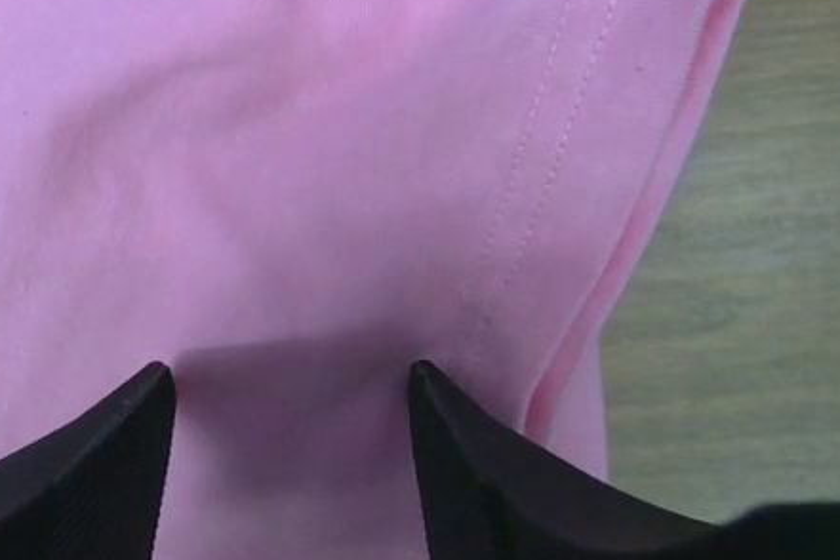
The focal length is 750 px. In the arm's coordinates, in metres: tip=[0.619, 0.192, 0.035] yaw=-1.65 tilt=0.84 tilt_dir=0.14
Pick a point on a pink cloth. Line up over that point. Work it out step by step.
Pink cloth: pixel (284, 109)
Spot straight below the gripper: (288, 378)
Error right in the image ≈ -0.001 m
Error up in the image ≈ 0.053 m
Image right, in the arm's axes = (cos(yaw), sin(yaw)) = (cos(-1.65), sin(-1.65)) = (-0.079, -0.997)
Image up, in the arm's axes = (-sin(yaw), cos(yaw)) = (0.997, -0.079)
Move = error right · image right + error up · image up = -0.001 · (-0.079, -0.997) + 0.053 · (0.997, -0.079) = (0.053, -0.003) m
Goal = tip + move = (0.619, 0.192) + (0.053, -0.003) = (0.672, 0.189) m
Distance to move = √(0.053² + (-0.003)²) = 0.053 m
Already lined up (within 0.02 m)? 0.053 ≥ 0.02, so no
